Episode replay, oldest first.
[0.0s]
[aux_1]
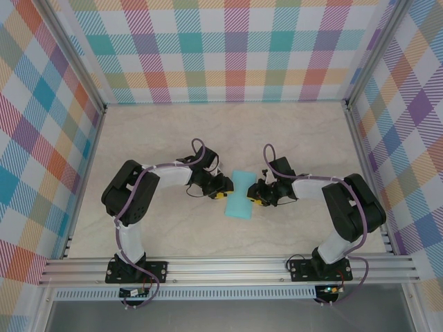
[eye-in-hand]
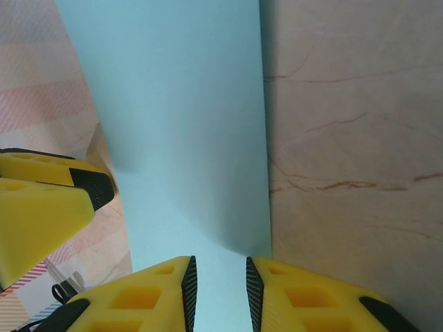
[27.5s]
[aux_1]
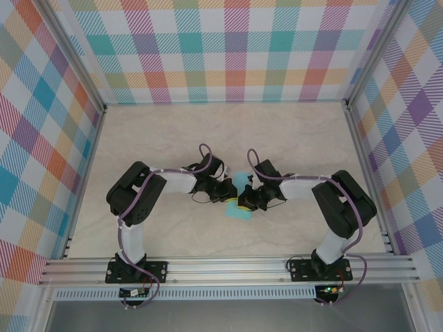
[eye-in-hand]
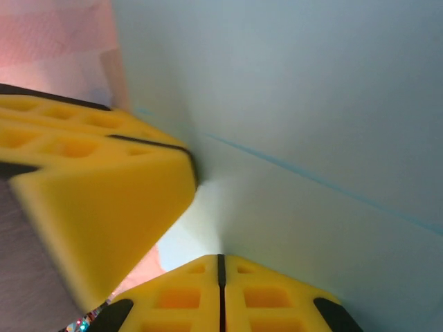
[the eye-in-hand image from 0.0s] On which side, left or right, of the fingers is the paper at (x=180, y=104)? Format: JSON {"answer": "left"}
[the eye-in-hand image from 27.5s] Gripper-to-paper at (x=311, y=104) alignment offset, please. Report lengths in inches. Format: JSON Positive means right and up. {"right_in": 0.6, "up_in": 2.4}
